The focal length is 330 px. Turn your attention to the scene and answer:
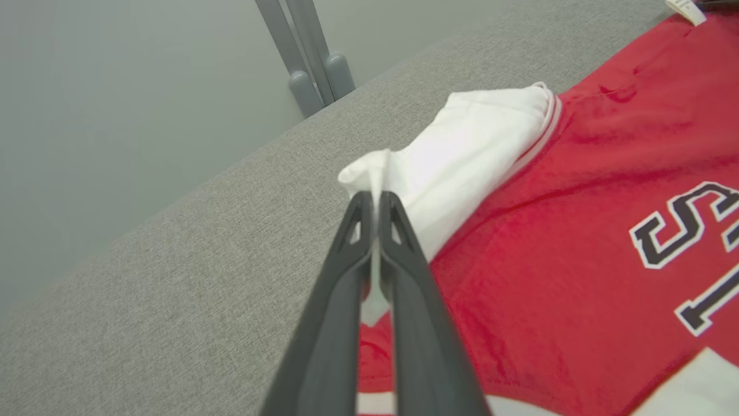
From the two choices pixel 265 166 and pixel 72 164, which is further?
pixel 72 164

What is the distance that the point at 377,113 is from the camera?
0.28 m

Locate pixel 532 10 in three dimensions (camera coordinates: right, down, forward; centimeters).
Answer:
(16.8, -20.3, 32.5)

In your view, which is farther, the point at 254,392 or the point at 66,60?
the point at 66,60

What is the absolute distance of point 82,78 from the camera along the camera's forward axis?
0.38m

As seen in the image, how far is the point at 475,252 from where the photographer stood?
0.594ft

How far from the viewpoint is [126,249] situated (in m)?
0.25

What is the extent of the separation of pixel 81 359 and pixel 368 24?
546 millimetres

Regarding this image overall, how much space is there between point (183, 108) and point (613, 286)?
53.5 cm

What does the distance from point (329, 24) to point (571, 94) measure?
0.40 metres

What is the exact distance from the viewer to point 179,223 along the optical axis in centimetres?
25.3

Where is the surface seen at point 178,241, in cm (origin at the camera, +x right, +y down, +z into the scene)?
(-13.9, 2.5, 24.1)

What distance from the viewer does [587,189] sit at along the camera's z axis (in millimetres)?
185

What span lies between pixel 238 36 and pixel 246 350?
1.415ft

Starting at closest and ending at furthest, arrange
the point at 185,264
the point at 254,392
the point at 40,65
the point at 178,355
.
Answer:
the point at 254,392 < the point at 178,355 < the point at 185,264 < the point at 40,65

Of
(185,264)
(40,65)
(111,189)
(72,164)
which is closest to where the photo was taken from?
(185,264)

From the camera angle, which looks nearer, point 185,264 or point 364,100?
point 185,264

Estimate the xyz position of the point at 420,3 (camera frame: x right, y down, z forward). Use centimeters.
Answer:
(8.9, -35.6, 55.0)

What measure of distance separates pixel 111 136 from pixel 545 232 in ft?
1.78

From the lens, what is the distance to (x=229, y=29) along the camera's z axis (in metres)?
0.43

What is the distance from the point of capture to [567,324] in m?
0.15

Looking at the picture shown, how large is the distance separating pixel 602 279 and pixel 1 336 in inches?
15.67

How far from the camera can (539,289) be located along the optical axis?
161 millimetres
